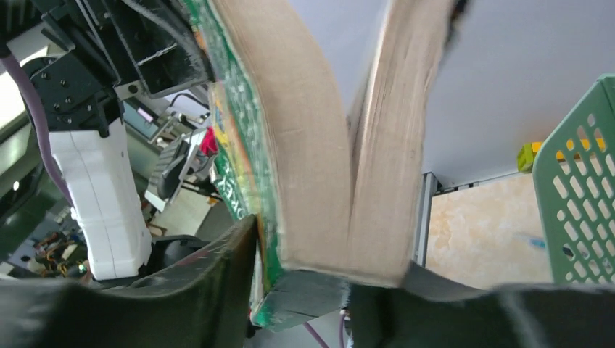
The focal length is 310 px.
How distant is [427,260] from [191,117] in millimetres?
2579

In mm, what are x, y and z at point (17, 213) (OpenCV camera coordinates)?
(-3228, 415, 3450)

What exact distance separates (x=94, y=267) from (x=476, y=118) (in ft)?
1.966

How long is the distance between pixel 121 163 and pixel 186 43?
0.220 meters

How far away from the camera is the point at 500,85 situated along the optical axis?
481mm

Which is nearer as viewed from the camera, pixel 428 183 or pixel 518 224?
pixel 518 224

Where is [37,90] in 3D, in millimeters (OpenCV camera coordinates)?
(-234, -74, 268)

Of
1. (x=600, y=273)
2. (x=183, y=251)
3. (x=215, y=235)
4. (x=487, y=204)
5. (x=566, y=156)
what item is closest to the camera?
(x=566, y=156)

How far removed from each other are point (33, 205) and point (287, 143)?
4684mm

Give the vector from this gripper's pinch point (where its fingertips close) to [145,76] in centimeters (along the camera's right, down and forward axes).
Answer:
(-10.3, -8.6, 5.5)

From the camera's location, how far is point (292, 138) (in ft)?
0.262

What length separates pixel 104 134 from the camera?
30.2 centimetres

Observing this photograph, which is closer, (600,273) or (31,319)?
(31,319)

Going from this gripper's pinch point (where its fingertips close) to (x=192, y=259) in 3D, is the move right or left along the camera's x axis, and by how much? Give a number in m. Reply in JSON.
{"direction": "left", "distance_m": 0.029}

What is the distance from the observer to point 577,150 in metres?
0.234

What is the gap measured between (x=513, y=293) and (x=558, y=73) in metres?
0.548

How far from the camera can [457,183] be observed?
0.679m

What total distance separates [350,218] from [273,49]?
50 mm

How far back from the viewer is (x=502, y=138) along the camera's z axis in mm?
553

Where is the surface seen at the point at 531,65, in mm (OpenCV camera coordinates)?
(322, -159, 444)

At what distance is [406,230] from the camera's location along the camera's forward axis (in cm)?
7.7

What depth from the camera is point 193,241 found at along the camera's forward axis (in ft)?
1.385

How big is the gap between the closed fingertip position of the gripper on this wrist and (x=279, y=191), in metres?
0.073

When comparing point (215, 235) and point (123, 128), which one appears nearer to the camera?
point (123, 128)

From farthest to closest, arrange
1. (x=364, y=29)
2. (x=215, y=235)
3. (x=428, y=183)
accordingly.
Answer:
1. (x=215, y=235)
2. (x=428, y=183)
3. (x=364, y=29)

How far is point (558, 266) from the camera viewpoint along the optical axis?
0.883 ft

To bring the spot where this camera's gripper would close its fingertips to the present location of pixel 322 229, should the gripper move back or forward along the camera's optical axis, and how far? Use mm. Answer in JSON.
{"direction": "back", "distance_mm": 73}
